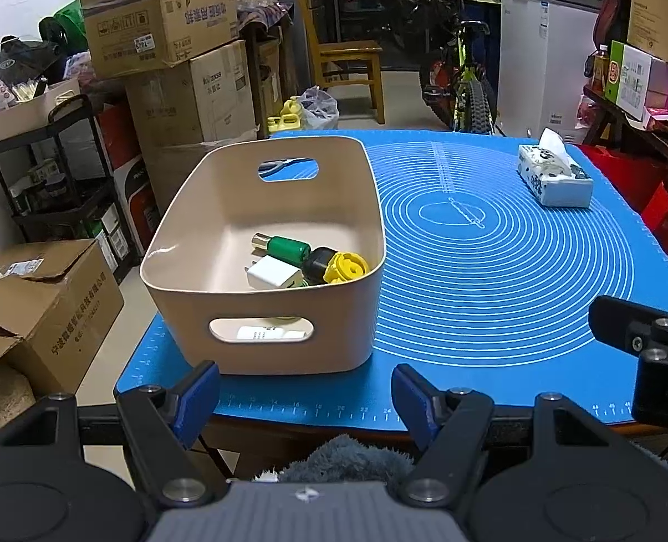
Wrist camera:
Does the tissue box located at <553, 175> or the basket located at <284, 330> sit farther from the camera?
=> It's the tissue box.
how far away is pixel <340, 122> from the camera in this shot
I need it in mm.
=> 2209 millimeters.
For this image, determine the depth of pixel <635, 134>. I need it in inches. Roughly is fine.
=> The camera is 44 inches from pixel <635, 134>.
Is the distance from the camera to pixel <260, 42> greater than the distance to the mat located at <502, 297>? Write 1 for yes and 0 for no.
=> 1
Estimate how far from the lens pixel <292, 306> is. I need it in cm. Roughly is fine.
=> It's about 29 centimeters away.
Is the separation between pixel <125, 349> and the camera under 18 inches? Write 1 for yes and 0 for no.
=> 0
